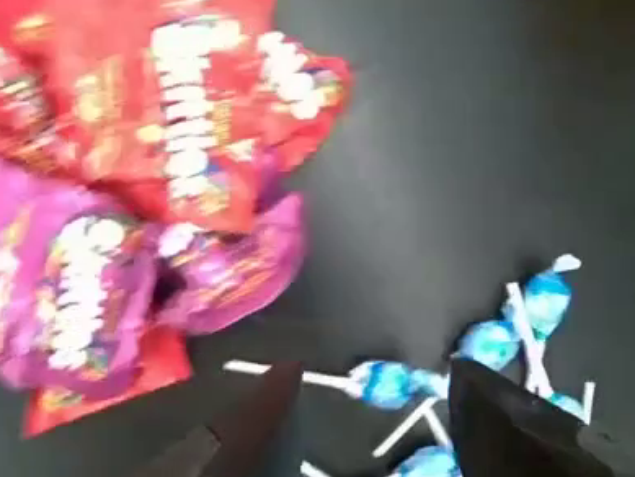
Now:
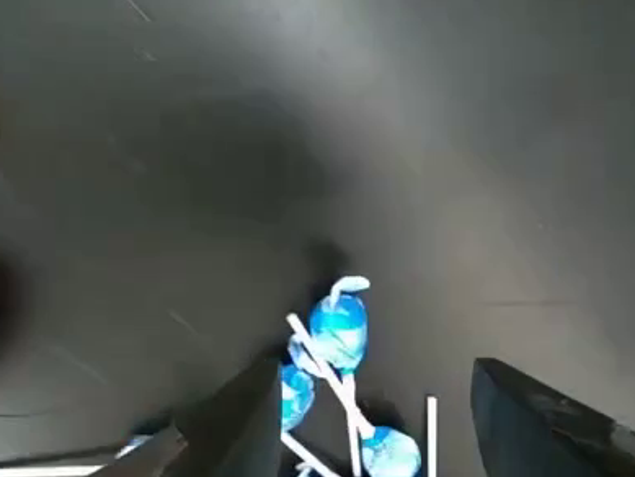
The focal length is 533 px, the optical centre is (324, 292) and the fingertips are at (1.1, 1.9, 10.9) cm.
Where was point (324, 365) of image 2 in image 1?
[527, 327]
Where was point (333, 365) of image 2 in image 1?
[534, 328]
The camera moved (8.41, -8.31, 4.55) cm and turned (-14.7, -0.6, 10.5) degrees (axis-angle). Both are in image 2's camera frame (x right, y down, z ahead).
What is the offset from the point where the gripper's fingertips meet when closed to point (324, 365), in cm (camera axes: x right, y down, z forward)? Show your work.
Match in image 1: (527, 327)
Lens distortion: small
Without the rotation = (527, 327) rotated by (14.7, 0.6, -10.5) degrees = (529, 150)
Disparity in y = 150 − 365 = -215 px
Pixels from centre = 150 − 292 = -142 px
Depth = (focal length × move down − pixels from centre × move ahead) ÷ disparity = (533 × (-8.31) − (-142) × 4.55) ÷ (-215) = (-4429.23 − (-646.1)) ÷ (-215) = -3783.13 ÷ (-215) = 17.6 cm
Right of the camera = (x − centre x) × depth ÷ focal length = (324 − 324) × 17.6 ÷ 533 = 0.0 cm
Down from the camera = (y − centre y) × depth ÷ focal length = (365 − 292) × 17.6 ÷ 533 = 2.4 cm
From the fingertips = (right, down, depth) − fingertips = (0.0, 2.4, 17.6) − (1.1, 1.9, 10.9) = (-1.1, 0.5, 6.7) cm
Between the fingers? no
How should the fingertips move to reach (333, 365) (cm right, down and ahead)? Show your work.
Match in image 1: (534, 328)
Lens distortion: small
Without the rotation = (534, 328) rotated by (14.7, 0.6, -10.5) degrees = (536, 150)
Disparity in y = 150 − 365 = -215 px
Pixels from centre = 150 − 292 = -142 px
Depth = (focal length × move down − pixels from centre × move ahead) ÷ disparity = (533 × (-8.31) − (-142) × 4.55) ÷ (-215) = (-4429.23 − (-646.1)) ÷ (-215) = -3783.13 ÷ (-215) = 17.6 cm
Right of the camera = (x − centre x) × depth ÷ focal length = (333 − 324) × 17.6 ÷ 533 = 0.3 cm
Down from the camera = (y − centre y) × depth ÷ focal length = (365 − 292) × 17.6 ÷ 533 = 2.4 cm
From the fingertips = (right, down, depth) − fingertips = (0.3, 2.4, 17.6) − (1.1, 1.9, 10.9) = (-0.8, 0.5, 6.7) cm
Between the fingers? no
